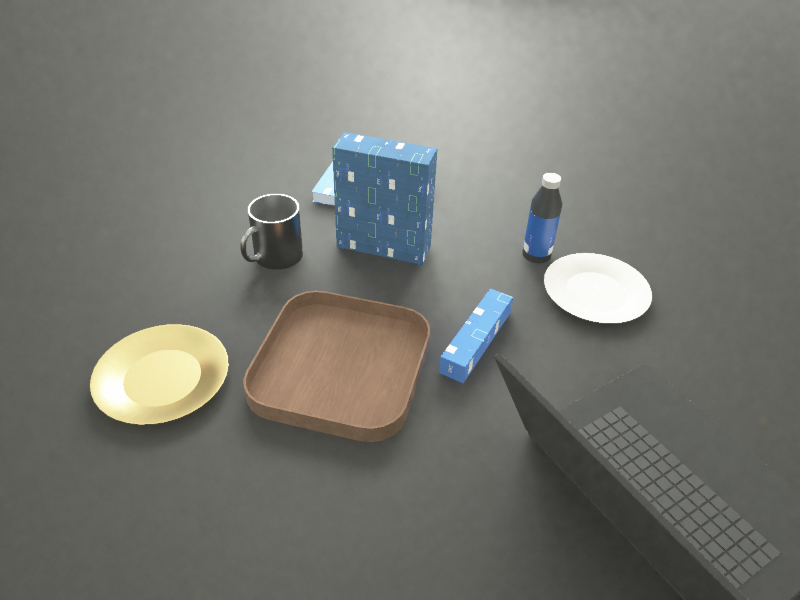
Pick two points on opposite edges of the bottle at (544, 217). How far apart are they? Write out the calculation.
Physical size ≈ 5.1 cm
Edges: (529, 215), (558, 220)
Size in pixels = √((558 - 529)² + (220 - 215)²) = 29 px
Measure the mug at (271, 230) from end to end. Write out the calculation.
Physical size ≈ 13.1 cm
Edges: (271, 194), (271, 268)
Size in pixels = 268 - 194 = 74 px
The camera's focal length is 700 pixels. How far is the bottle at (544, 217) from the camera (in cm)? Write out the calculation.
Depth = focal length × physical size / size in pixels = 700 × 5.1 / 29 = 123.1 cm
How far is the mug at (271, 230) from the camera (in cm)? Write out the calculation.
Depth = focal length × physical size / size in pixels = 700 × 13.1 / 74 = 123.9 cm
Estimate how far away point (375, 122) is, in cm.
162.7
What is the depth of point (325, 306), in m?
1.152
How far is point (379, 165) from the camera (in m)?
1.131
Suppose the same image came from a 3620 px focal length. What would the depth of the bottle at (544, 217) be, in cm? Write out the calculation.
Depth = focal length × physical size / size in pixels = 3620 × 5.1 / 29 = 636.6 cm
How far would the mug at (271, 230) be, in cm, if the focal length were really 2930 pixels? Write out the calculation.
Depth = focal length × physical size / size in pixels = 2930 × 13.1 / 74 = 518.7 cm
